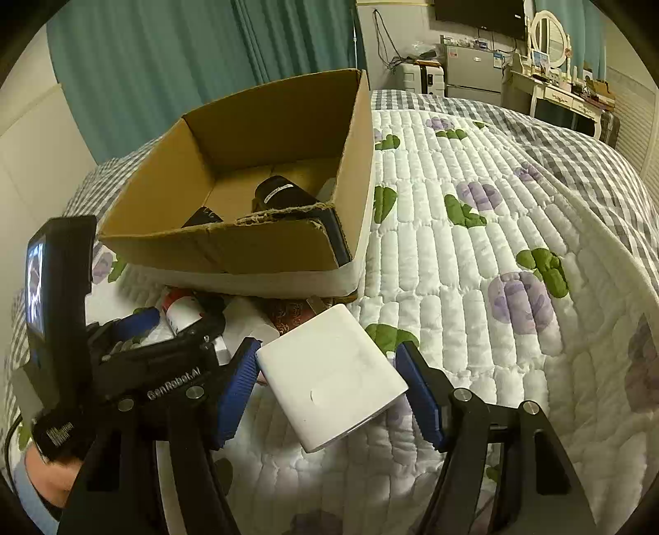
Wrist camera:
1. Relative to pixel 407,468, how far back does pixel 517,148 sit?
113 mm.
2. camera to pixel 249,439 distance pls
146 mm.
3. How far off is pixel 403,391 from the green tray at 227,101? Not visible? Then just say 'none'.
none
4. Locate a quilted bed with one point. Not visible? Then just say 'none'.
474,255
